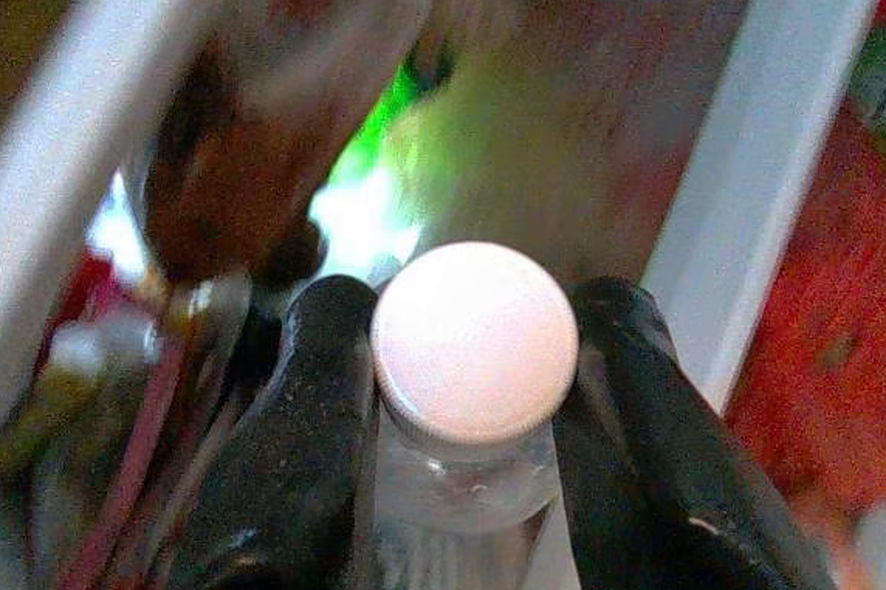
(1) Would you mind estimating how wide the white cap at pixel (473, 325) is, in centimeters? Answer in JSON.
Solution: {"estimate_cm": 2.8}
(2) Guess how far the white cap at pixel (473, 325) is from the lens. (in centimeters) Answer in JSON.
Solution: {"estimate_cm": 8.2}
